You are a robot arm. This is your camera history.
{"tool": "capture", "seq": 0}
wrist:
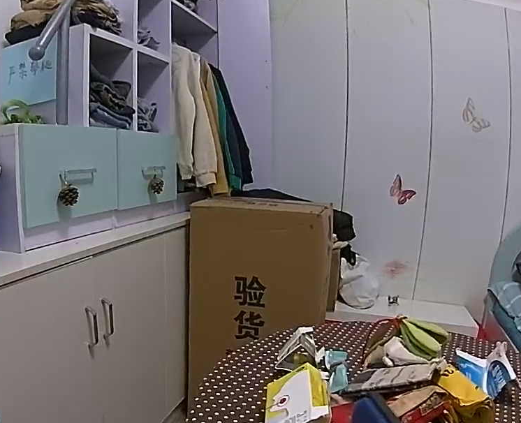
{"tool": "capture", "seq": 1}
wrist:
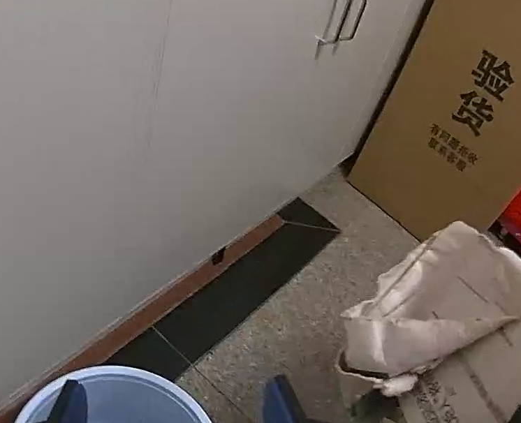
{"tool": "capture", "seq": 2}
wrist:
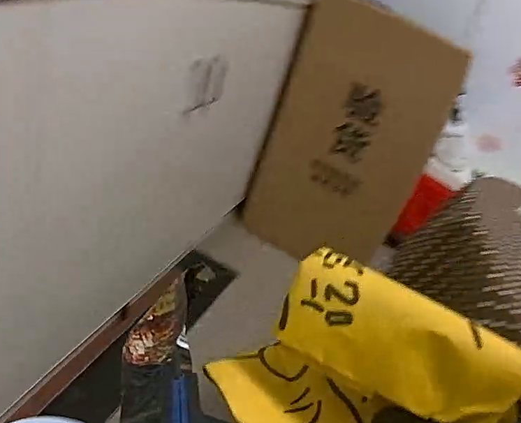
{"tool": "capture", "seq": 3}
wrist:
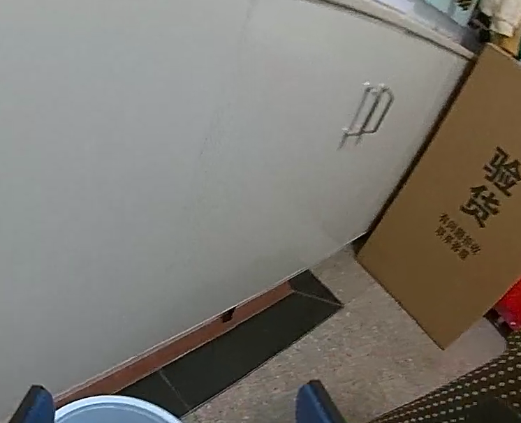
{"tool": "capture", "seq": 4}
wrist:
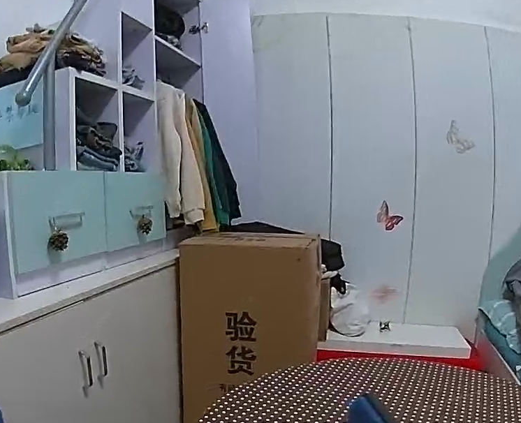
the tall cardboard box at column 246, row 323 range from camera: 137 centimeters
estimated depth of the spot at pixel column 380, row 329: 184 centimeters
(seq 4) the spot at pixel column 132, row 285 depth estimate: 117 centimeters
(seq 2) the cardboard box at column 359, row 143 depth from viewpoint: 120 centimeters
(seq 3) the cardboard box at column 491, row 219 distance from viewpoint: 110 centimeters
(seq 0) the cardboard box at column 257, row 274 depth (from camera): 137 centimeters
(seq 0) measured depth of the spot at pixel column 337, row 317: 166 centimeters
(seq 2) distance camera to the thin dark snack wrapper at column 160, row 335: 13 centimeters
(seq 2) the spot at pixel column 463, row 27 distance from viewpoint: 153 centimeters
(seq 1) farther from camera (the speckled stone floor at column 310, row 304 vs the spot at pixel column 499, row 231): the spot at pixel column 499, row 231
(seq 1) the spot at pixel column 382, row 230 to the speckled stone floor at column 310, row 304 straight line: 41 centimeters
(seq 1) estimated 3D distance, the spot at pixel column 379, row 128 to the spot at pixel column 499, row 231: 70 centimeters
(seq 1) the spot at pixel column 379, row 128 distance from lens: 122 centimeters
